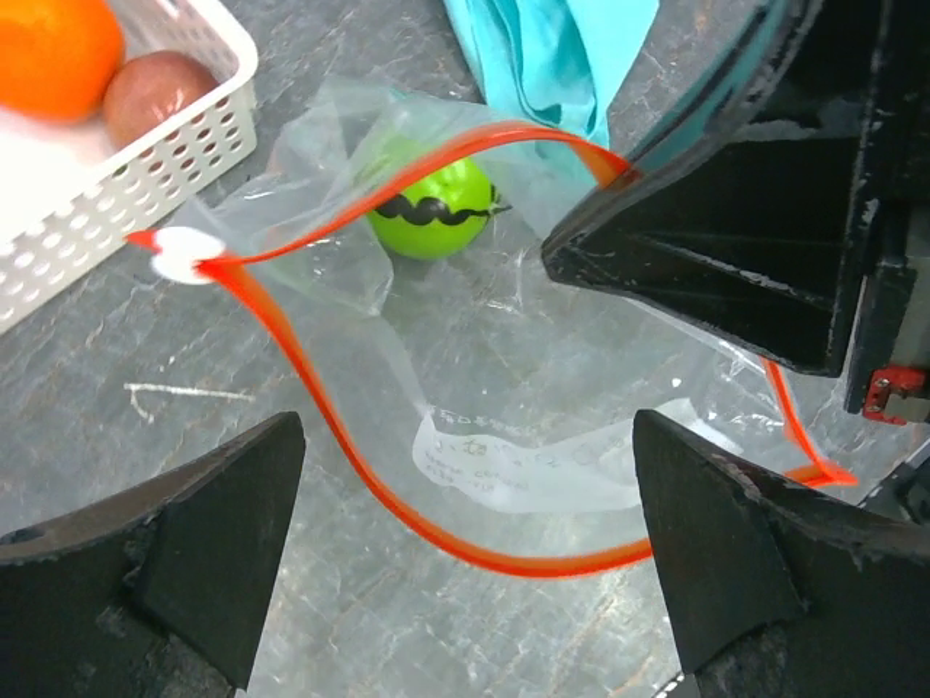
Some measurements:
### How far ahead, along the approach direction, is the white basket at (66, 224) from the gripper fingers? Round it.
0.14 meters

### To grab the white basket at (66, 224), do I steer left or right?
Left

